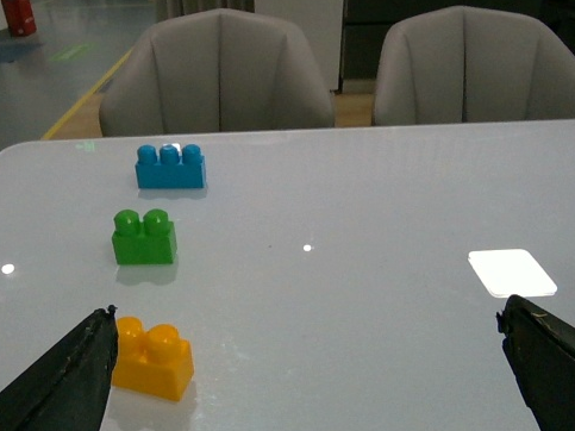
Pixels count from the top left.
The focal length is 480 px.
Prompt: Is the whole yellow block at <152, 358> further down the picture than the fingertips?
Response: yes

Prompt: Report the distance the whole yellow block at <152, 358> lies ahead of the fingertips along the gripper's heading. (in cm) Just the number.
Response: 18

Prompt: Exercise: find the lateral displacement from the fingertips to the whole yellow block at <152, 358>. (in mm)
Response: left: 86

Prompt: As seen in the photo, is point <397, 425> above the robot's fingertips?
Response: no

